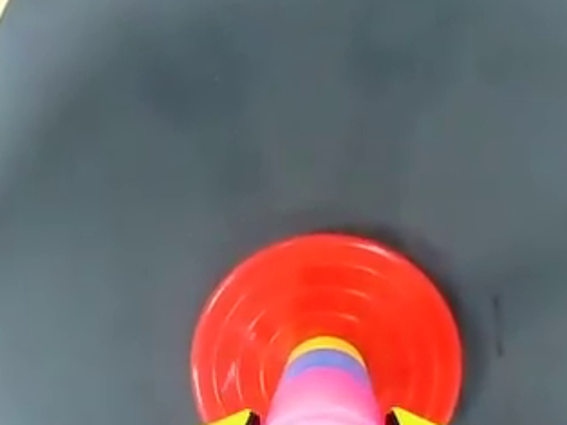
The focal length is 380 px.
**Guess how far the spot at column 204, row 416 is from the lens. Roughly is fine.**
About 21 cm

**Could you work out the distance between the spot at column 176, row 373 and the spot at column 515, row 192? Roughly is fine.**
About 27 cm

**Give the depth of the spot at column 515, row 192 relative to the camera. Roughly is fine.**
About 23 cm

